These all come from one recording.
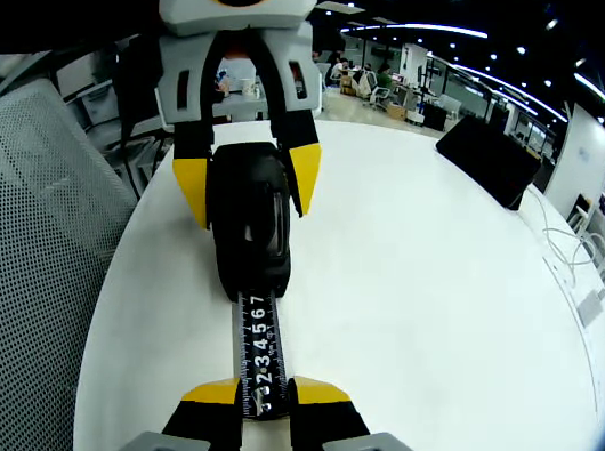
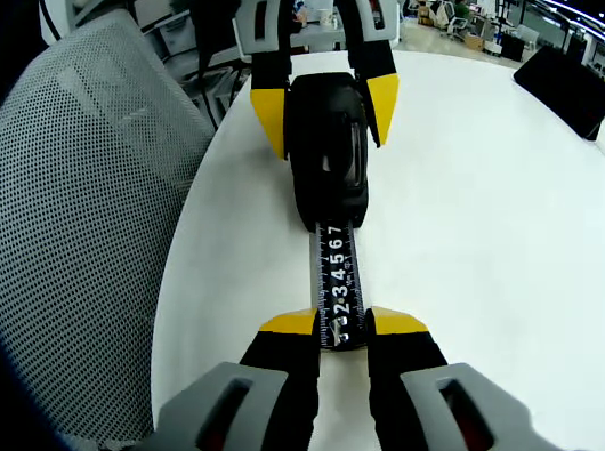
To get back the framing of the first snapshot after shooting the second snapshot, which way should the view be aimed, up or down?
up
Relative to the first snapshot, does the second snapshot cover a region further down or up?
down
